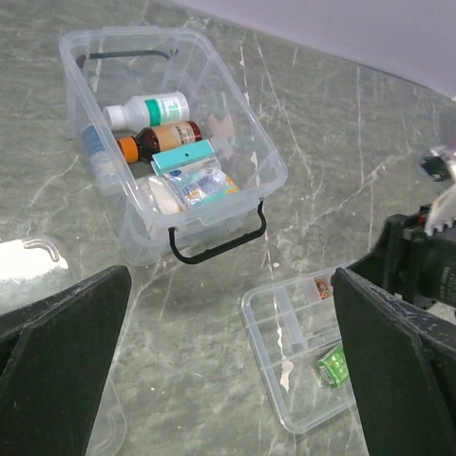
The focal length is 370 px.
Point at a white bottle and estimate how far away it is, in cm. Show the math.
Position in the image: (143, 111)
Edge pixels: (142, 96), (149, 125)
Span in pixels = sqrt((149 - 142)^2 + (125 - 96)^2) = 30 px
Actual span ≈ 3.7 cm
Distance from the camera = focal length * actual span / span in pixels = 370 * 3.7 / 30 = 45.6 cm
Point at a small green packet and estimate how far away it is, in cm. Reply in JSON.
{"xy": [332, 366], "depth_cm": 42.9}
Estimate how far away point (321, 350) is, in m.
0.456
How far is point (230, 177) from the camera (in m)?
0.461
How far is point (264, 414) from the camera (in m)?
0.396
